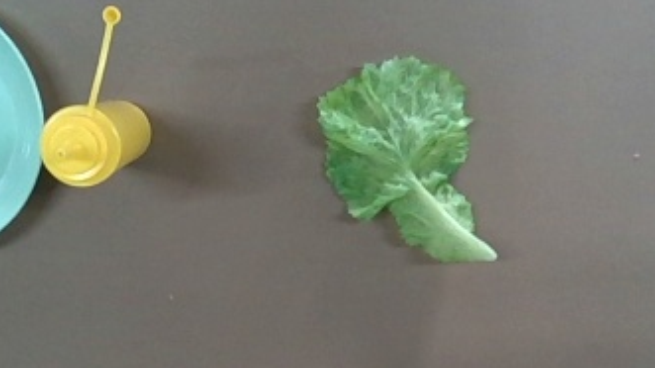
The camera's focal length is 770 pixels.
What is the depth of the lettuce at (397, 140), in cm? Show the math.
Physical span ~ 14.2 cm
Opposite edges: (383, 61), (416, 247)
Apparent span = sqrt((416 - 383)**2 + (247 - 61)**2) = 189 px
Depth = focal length * physical span / apparent span = 770 * 14.2 / 189 = 57.9 cm
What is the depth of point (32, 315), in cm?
61.9
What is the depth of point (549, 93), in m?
0.583
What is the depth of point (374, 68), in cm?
57.1
